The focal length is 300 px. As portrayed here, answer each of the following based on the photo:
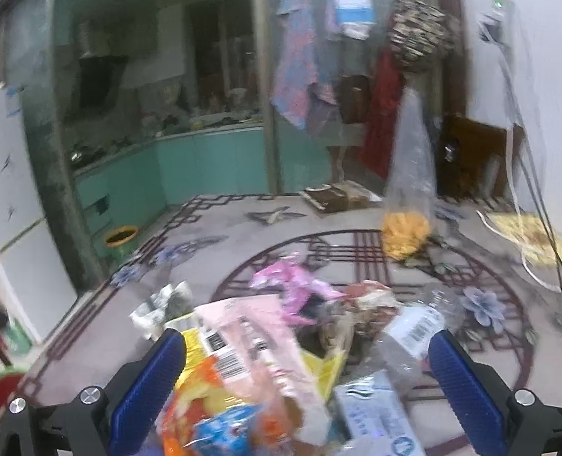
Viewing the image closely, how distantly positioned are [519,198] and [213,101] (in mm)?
3054

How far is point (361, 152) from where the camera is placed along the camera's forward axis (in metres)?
1.097

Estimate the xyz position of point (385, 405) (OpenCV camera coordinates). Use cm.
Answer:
(6.6, 11.3, 16.0)

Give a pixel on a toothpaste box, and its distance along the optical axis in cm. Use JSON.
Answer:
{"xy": [385, 453], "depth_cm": 13.1}

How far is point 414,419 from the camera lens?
209 millimetres

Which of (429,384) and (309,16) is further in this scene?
(309,16)

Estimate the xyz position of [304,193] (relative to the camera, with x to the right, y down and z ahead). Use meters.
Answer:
(0.055, -0.081, 0.713)

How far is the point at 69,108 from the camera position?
1.931 metres

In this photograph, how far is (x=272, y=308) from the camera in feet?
0.845

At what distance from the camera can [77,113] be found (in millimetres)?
2077

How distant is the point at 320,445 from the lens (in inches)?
5.26

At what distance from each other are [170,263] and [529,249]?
663mm

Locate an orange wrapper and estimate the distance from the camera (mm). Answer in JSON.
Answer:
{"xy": [208, 429], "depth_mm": 109}

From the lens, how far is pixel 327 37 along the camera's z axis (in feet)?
3.116

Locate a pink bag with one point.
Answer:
[287, 283]

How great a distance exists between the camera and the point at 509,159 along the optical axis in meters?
0.578

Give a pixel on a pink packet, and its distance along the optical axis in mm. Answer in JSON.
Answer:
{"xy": [257, 351], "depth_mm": 188}

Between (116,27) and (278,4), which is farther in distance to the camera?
(116,27)

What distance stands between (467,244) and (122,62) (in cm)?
311.8

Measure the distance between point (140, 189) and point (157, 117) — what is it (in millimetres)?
1088

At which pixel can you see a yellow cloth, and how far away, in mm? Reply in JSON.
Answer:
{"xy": [404, 228], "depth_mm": 470}
